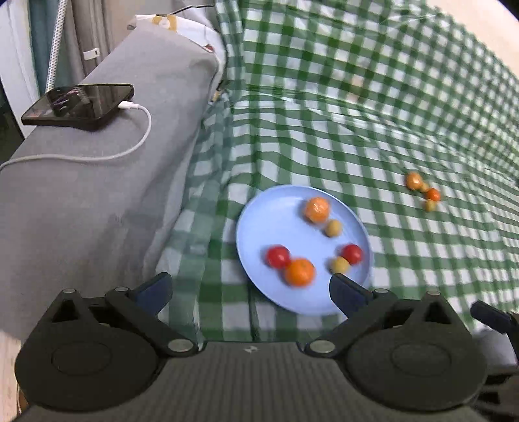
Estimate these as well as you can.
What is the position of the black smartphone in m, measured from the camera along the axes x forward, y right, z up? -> 0.193, -0.177, 0.116
